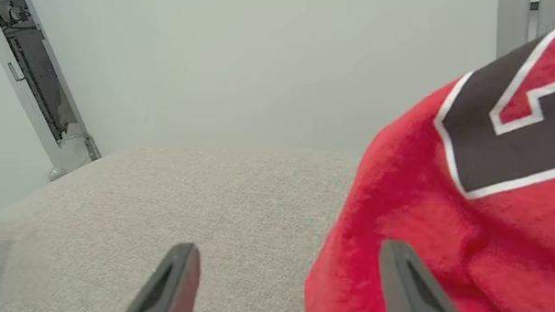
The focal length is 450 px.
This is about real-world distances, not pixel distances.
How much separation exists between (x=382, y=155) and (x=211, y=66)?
2.462 feet

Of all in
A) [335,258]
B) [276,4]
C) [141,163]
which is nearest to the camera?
[335,258]

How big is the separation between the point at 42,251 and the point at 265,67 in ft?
1.748

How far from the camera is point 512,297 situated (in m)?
0.141

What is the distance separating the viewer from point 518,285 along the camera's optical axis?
0.141 m

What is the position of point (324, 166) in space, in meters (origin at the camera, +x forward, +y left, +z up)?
(0.410, -0.043, -0.011)

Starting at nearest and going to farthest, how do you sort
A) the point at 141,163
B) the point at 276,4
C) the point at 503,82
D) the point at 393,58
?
the point at 503,82 → the point at 141,163 → the point at 393,58 → the point at 276,4

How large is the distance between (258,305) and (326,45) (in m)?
0.558

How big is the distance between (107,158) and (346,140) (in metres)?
0.396

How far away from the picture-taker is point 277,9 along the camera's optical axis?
758mm

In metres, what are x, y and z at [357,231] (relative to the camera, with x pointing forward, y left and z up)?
(0.168, -0.030, -0.029)

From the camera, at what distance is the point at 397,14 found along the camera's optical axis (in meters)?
0.661

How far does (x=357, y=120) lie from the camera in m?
0.763

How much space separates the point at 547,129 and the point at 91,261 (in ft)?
1.009

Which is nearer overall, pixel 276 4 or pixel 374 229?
pixel 374 229

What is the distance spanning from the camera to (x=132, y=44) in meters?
0.961

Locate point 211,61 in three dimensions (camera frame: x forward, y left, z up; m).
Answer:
(0.872, 0.123, 0.172)

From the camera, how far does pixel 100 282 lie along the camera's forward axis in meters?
0.305

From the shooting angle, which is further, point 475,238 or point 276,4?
point 276,4

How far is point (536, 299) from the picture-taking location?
13.5cm

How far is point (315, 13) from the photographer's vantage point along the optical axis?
2.383 ft

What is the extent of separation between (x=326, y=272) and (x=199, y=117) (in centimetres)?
80.9

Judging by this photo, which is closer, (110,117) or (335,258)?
(335,258)
